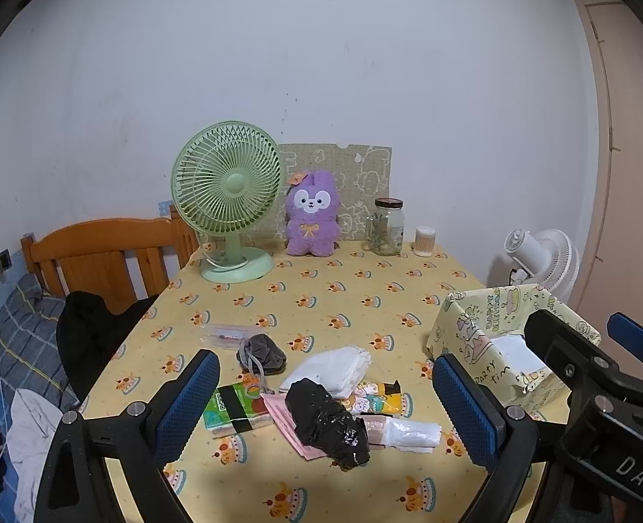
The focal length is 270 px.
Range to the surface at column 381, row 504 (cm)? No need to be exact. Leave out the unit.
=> 16
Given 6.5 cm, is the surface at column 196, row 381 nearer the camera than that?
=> No.
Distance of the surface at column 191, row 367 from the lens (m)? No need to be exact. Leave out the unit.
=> 0.09
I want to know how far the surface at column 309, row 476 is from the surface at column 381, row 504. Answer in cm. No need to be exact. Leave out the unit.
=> 7
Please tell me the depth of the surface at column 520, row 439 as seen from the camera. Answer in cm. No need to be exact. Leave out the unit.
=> 5
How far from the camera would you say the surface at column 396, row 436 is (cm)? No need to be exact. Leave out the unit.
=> 22
